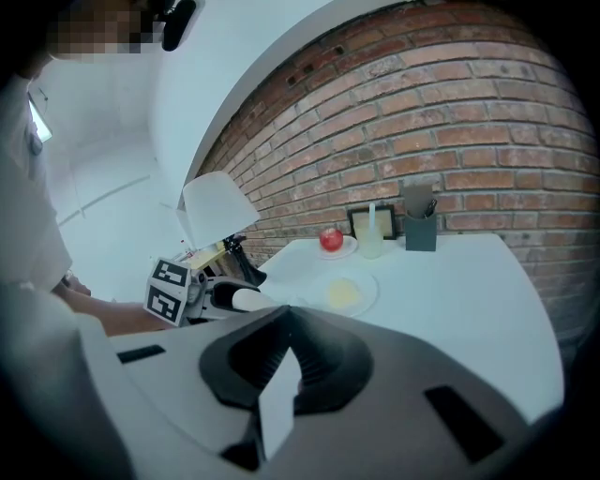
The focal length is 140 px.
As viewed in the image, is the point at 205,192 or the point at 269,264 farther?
the point at 269,264

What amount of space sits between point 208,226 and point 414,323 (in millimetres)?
440

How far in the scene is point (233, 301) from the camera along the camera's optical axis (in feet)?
0.713

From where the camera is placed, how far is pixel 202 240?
29.9 cm

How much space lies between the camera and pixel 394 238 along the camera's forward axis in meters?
0.385

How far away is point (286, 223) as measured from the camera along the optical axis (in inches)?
25.91

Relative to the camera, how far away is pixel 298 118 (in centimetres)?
37.7

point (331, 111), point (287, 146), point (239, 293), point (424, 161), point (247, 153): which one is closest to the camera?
point (239, 293)

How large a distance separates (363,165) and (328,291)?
0.349 metres

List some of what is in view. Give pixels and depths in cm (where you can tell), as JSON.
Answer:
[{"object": "dish", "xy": [367, 297], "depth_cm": 25.0}, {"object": "dark holder", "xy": [421, 230], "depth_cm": 28.1}, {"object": "saucer", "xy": [339, 251], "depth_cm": 42.8}, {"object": "glass", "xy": [372, 239]}]

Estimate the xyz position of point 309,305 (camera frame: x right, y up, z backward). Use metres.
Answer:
(0.021, -0.134, -0.290)

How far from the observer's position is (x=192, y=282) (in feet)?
0.631

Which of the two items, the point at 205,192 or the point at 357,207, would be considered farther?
the point at 357,207

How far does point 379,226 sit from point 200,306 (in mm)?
398

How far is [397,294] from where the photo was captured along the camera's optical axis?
8.92 inches

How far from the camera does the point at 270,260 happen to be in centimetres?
56.2

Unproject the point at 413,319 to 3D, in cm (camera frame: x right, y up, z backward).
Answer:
(17.8, -12.1, -17.3)

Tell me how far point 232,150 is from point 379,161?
0.659 m
